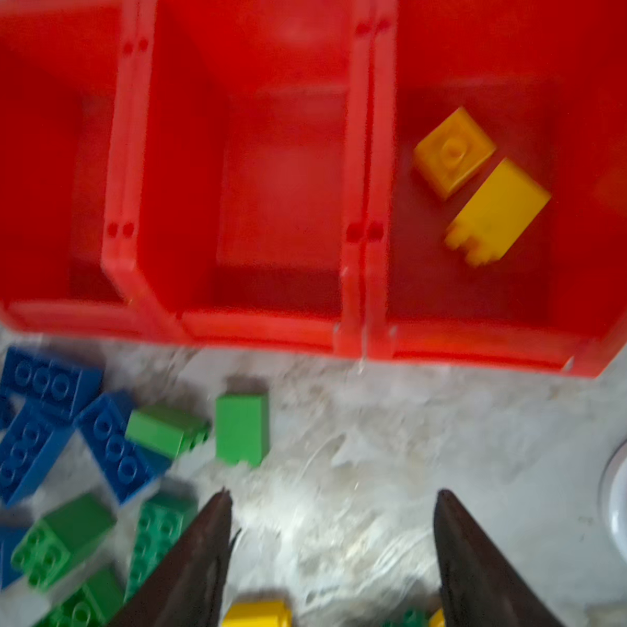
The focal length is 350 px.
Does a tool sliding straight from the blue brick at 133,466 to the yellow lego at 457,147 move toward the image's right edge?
yes
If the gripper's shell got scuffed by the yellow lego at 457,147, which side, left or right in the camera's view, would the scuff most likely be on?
right
